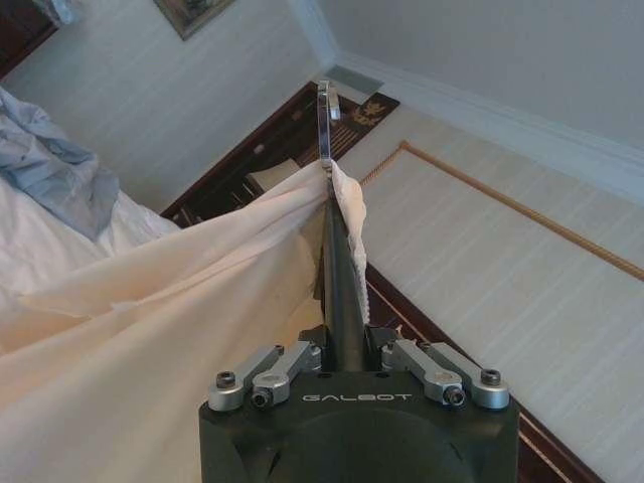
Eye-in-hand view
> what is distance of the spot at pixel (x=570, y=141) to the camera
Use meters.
2.194 m
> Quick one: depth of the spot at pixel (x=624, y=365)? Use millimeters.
1554 mm
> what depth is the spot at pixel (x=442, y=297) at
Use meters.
2.049 m
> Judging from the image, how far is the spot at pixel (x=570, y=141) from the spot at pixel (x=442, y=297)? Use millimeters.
1151 mm
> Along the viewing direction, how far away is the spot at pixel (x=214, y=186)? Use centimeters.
375.5 cm
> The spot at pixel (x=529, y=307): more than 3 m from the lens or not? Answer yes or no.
no
